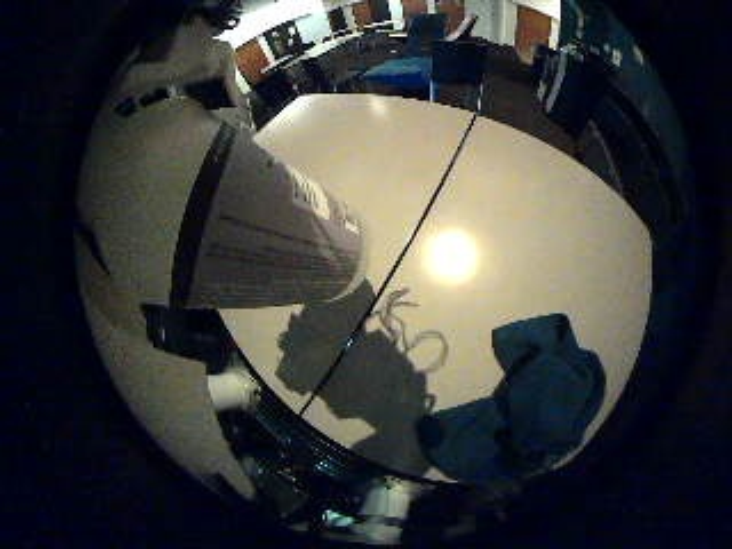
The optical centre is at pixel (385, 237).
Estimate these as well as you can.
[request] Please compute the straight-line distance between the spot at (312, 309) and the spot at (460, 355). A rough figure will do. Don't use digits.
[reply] two hundred forty-eight millimetres
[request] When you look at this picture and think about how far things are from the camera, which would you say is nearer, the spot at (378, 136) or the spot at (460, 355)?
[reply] the spot at (460, 355)
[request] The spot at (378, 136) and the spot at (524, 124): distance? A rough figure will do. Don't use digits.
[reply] two thousand two hundred twenty-eight millimetres
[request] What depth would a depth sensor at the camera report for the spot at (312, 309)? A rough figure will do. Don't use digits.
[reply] two hundred sixty-two millimetres
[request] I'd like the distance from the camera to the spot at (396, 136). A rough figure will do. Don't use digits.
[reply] four hundred five millimetres
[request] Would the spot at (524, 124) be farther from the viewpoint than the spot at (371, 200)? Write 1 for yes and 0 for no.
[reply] 1
